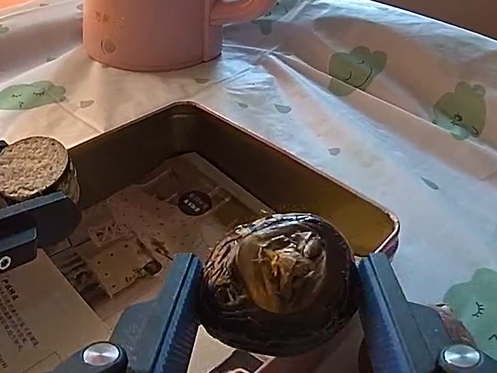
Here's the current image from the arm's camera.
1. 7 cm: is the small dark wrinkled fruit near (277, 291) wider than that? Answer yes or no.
No.
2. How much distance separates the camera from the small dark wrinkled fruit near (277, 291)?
10.2 cm.
